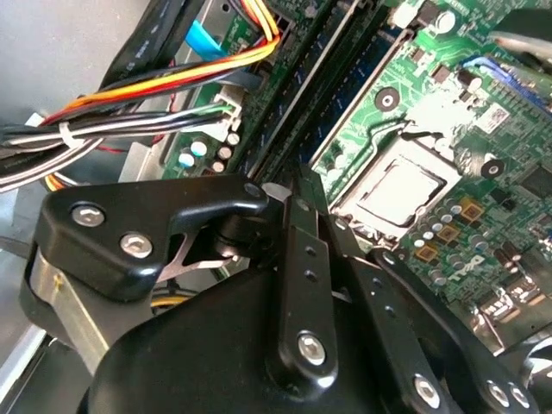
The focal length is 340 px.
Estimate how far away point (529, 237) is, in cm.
21.2
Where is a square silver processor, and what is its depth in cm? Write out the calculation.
Position in the image: (409, 178)
Edge pixels: (362, 223), (435, 153)
Apparent size = √((435 - 362)² + (223 - 153)²) = 101 px
Real size ≈ 5.4 cm
Distance from the camera = focal length × real size / apparent size = 340 × 5.4 / 101 = 18.2 cm
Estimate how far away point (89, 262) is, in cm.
6.8
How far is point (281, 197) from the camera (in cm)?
13.0
